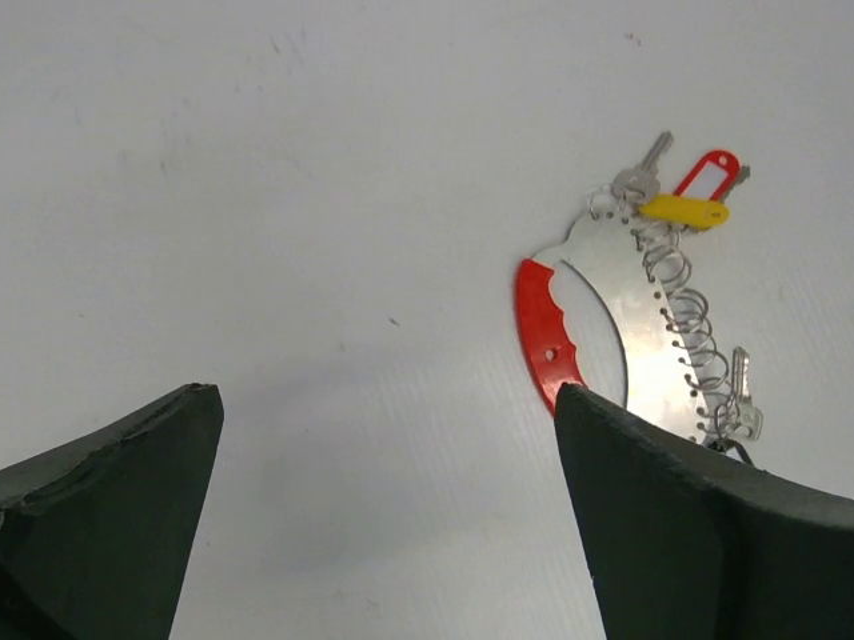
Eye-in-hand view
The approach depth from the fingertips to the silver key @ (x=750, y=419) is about 8.7 cm.
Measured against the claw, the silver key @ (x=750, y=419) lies right.
